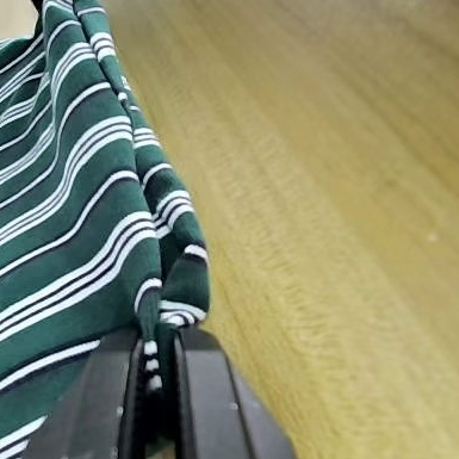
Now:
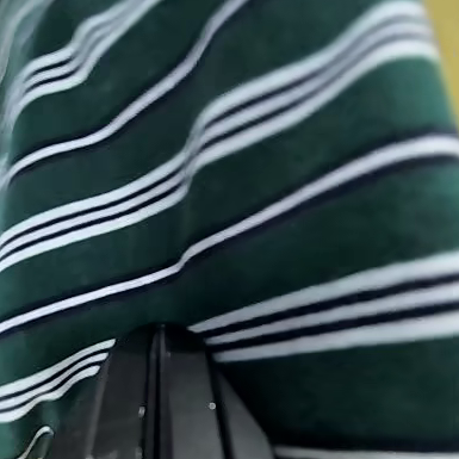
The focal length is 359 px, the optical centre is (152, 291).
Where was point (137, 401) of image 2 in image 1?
on the gripper
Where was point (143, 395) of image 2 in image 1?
on the gripper
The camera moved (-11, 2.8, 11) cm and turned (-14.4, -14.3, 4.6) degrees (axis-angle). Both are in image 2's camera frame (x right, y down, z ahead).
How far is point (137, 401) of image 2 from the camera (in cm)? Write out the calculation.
Match in image 1: it moves with the camera, so can't triangulate
Depth ≈ 6.6 cm
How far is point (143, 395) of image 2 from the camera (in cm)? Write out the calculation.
Match in image 1: it moves with the camera, so can't triangulate
Depth ≈ 6.8 cm
